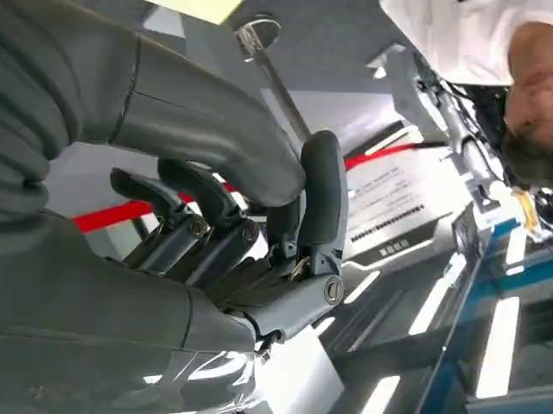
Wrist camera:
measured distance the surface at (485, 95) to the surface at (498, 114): 0.12m
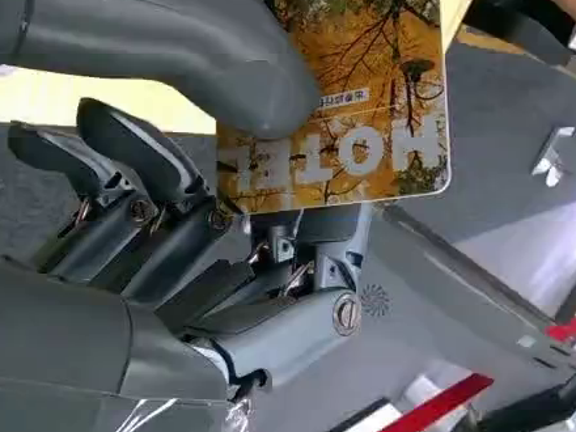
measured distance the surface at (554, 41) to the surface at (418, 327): 0.76m
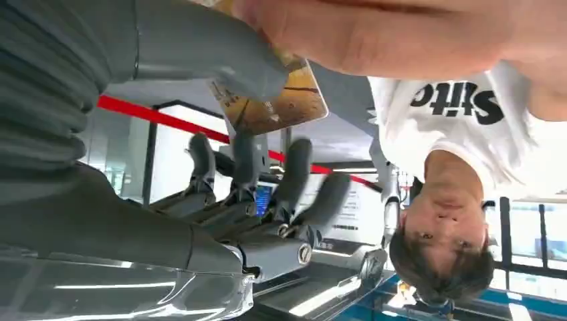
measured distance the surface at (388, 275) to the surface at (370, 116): 3.47m
